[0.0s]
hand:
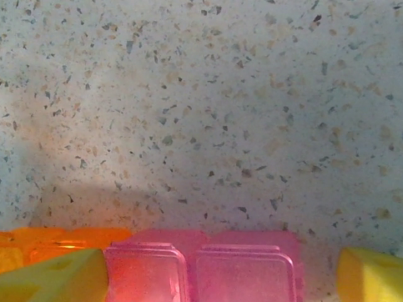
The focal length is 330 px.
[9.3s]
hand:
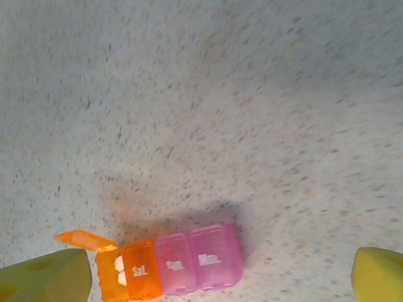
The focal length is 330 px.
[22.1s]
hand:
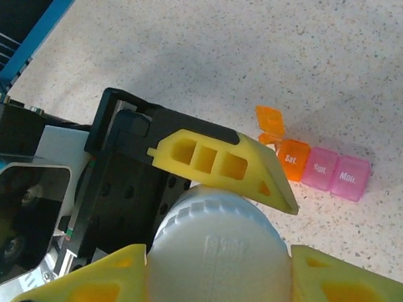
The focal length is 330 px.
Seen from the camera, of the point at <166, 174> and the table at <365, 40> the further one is the table at <365, 40>.
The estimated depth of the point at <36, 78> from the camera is 60.6 centimeters.
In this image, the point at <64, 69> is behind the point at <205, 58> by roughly 13.7 centimeters.
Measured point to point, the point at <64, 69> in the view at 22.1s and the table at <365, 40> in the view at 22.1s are 47.7 centimeters apart.
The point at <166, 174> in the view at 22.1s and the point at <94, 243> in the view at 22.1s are 5.0 centimeters apart.
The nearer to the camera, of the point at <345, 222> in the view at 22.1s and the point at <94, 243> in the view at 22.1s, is the point at <94, 243> in the view at 22.1s.
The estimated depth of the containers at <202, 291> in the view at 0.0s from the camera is 8.6 centimeters.
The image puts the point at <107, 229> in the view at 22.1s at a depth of 16.0 centimeters.
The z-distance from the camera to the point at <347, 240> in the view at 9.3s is 19.8 centimeters.
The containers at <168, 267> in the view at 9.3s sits 22.7 centimeters from the camera.
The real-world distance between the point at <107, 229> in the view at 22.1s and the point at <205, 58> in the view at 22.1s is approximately 32.4 centimeters.
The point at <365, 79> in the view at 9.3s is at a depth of 20.0 centimeters.
